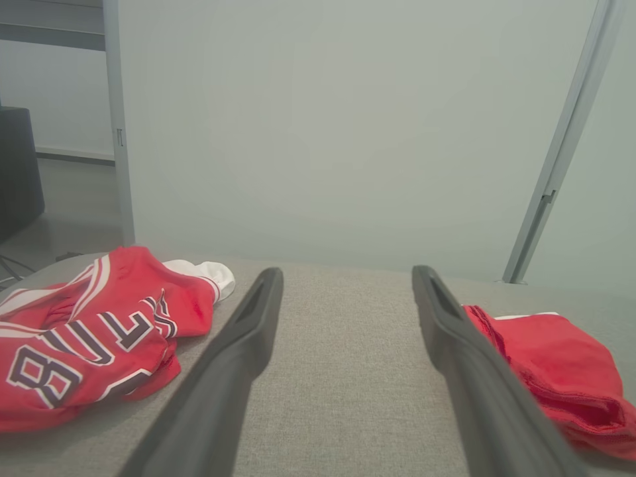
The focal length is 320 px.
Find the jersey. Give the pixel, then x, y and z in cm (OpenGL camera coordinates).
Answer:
[48, 331], at (-18.2, -6.3, -23.0)

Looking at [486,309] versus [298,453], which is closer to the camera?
[298,453]

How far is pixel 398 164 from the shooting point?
0.729 meters

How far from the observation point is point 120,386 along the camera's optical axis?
0.726 ft

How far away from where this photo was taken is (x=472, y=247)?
2.622 ft

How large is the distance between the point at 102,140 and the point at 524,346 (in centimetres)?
298.5

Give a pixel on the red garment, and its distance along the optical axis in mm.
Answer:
[559,358], 246 mm

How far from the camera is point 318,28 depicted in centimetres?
63.8

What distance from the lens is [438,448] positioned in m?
0.223

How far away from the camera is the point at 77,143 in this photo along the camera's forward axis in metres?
2.555

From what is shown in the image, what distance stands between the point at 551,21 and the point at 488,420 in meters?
0.864

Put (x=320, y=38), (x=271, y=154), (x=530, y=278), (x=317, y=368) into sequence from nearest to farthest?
(x=317, y=368)
(x=320, y=38)
(x=271, y=154)
(x=530, y=278)

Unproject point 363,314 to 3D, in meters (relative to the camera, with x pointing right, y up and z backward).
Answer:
(0.053, -0.089, -0.373)

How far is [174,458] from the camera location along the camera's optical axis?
52 mm

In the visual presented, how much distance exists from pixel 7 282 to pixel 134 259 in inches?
39.40

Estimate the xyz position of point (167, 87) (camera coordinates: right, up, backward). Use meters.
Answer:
(-0.296, 0.298, -0.681)

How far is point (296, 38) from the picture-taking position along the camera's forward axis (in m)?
0.645

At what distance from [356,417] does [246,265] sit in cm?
29.6

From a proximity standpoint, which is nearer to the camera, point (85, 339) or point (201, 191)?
point (85, 339)
